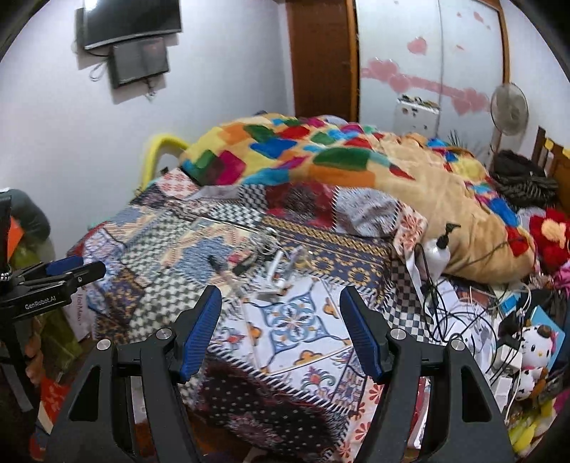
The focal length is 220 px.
1. How far does the camera sit from the spot at <249, 80>?
71.0 in
2. Depth to the spot at <234, 389>, please.
11.1 in
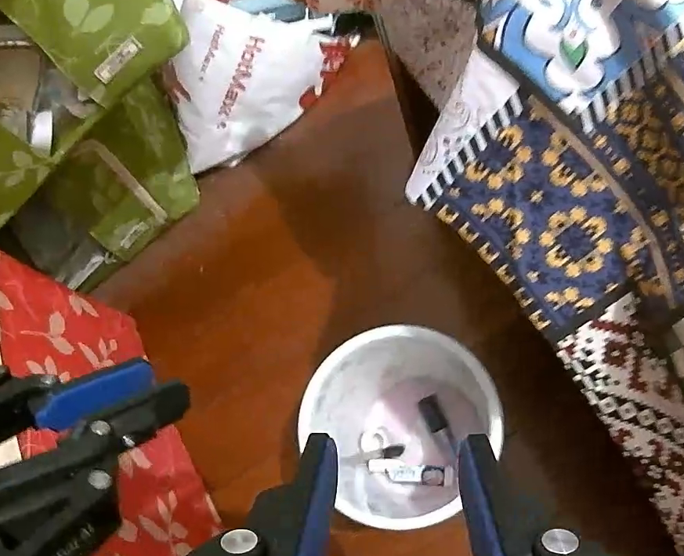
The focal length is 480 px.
3. How far does the camera sit from the spot at <38, 195>?
25.2 in
4. Depth to the spot at <102, 224>, please.
29.4 in
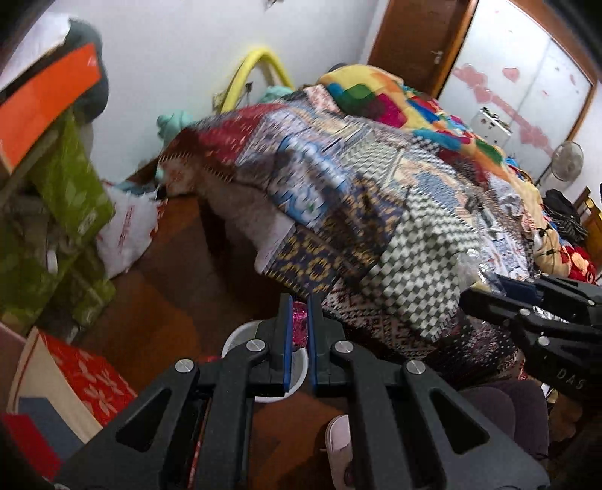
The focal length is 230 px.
5. How far does the camera sit from the spot at <116, 176>?
28.9 in
6. Depth to the spot at <477, 204>, please.
17.8 in
